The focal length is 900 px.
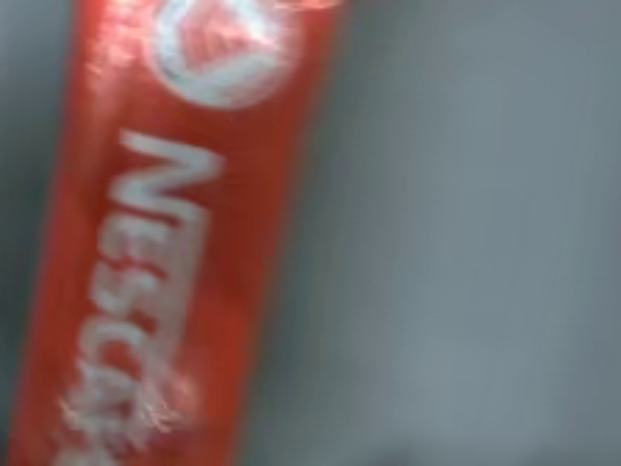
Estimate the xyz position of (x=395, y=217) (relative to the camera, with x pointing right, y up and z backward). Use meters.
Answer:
(0.010, 0.002, -0.114)

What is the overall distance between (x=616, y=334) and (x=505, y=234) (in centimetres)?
1.9

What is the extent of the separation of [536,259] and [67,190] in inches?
2.24

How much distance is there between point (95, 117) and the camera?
0.310 ft

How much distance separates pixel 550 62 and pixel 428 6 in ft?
0.050

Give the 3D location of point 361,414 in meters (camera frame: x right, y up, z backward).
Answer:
(0.006, -0.023, -0.121)

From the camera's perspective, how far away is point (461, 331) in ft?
0.389

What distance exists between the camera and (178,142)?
0.311 ft

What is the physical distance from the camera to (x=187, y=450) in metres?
0.108

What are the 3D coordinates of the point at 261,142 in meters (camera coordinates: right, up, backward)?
(-0.005, 0.010, -0.097)

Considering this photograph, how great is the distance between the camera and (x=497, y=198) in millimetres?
114

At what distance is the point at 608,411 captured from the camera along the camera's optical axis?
0.123 m

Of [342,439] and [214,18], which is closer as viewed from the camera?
[214,18]

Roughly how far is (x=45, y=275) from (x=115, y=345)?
1.1cm

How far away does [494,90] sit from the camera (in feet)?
0.363

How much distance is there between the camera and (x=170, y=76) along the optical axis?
93 mm

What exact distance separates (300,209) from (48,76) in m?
0.035

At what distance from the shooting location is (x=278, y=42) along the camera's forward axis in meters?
0.094

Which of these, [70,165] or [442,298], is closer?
[70,165]
